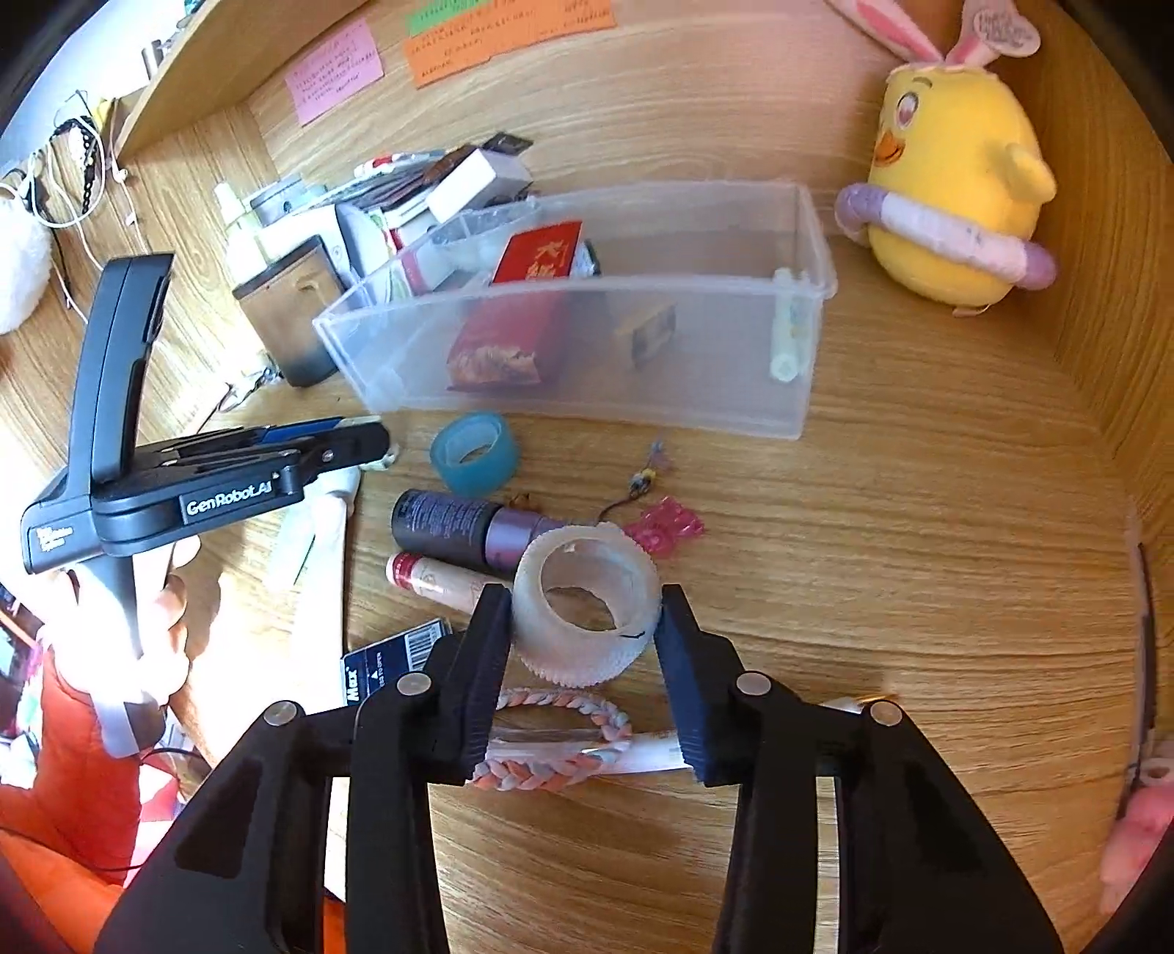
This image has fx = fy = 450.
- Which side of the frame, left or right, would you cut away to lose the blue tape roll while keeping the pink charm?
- Left
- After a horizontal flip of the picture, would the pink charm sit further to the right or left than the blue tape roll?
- Left
